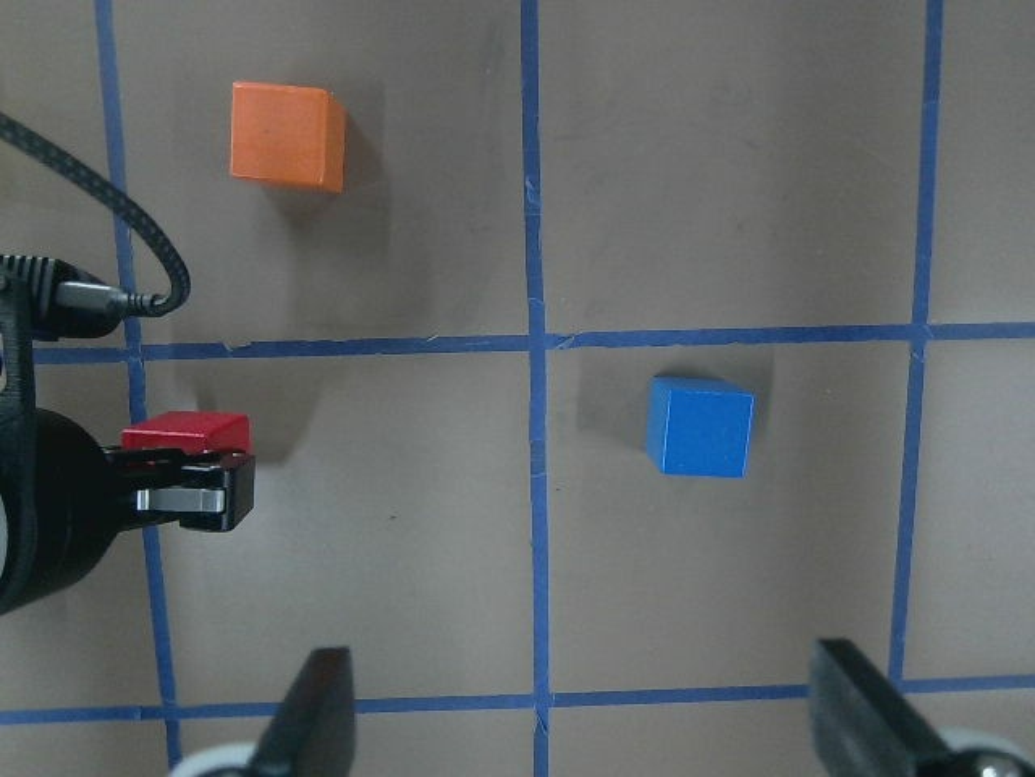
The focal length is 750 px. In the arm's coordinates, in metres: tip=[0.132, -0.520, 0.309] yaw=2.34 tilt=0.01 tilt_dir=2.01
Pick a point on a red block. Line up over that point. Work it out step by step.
Red block: at (196, 433)
Spot straight below the gripper: (535, 432)
Offset right in the picture ≈ -0.182 m
Offset up in the picture ≈ 0.013 m
Picture right, in the arm's axes = (cos(yaw), sin(yaw)) = (cos(2.34), sin(2.34)) = (-0.696, 0.718)
Picture up, in the arm's axes = (-sin(yaw), cos(yaw)) = (-0.718, -0.696)
Move = offset right × picture right + offset up × picture up = -0.182 × (-0.696, 0.718) + 0.013 × (-0.718, -0.696) = (0.117, -0.140) m
New position = tip + move = (0.132, -0.520) + (0.117, -0.140) = (0.249, -0.660) m
Length of the move = √(0.117² + (-0.140)²) = 0.182 m
Lined up to begin with (within 0.02 m)? 0.182 ≥ 0.02, so no
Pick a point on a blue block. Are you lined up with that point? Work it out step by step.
Blue block: at (699, 421)
Spot straight below the gripper: (535, 432)
Offset right in the picture ≈ 0.092 m
Offset up in the picture ≈ 0.012 m
Picture right, in the arm's axes = (cos(yaw), sin(yaw)) = (cos(2.34), sin(2.34)) = (-0.696, 0.718)
Picture up, in the arm's axes = (-sin(yaw), cos(yaw)) = (-0.718, -0.696)
Move = offset right × picture right + offset up × picture up = 0.092 × (-0.696, 0.718) + 0.012 × (-0.718, -0.696) = (-0.073, 0.058) m
New position = tip + move = (0.132, -0.520) + (-0.073, 0.058) = (0.059, -0.462) m
Length of the move = √((-0.073)² + 0.058²) = 0.093 m
Lined up (within 0.02 m)? 0.093 ≥ 0.02, so no
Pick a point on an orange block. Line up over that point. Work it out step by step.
Orange block: at (285, 128)
Spot straight below the gripper: (535, 432)
Offset right in the picture ≈ -0.130 m
Offset up in the picture ≈ 0.172 m
Picture right, in the arm's axes = (cos(yaw), sin(yaw)) = (cos(2.34), sin(2.34)) = (-0.696, 0.718)
Picture up, in the arm's axes = (-sin(yaw), cos(yaw)) = (-0.718, -0.696)
Move = offset right × picture right + offset up × picture up = -0.130 × (-0.696, 0.718) + 0.172 × (-0.718, -0.696) = (-0.033, -0.213) m
New position = tip + move = (0.132, -0.520) + (-0.033, -0.213) = (0.099, -0.733) m
Length of the move = √((-0.033)² + (-0.213)²) = 0.216 m
Lined up to begin with (within 0.02 m)? 0.216 ≥ 0.02, so no
